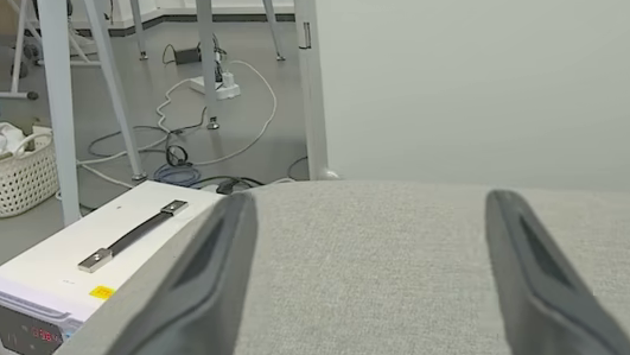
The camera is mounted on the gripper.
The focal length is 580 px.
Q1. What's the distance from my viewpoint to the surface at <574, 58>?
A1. Approx. 26.2in

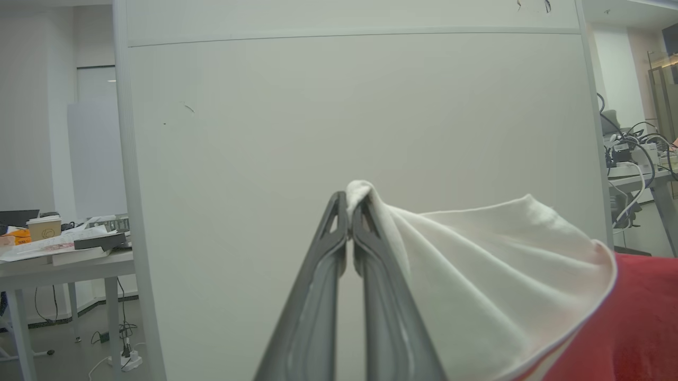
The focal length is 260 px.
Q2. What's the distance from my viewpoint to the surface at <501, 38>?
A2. Approx. 22.7in

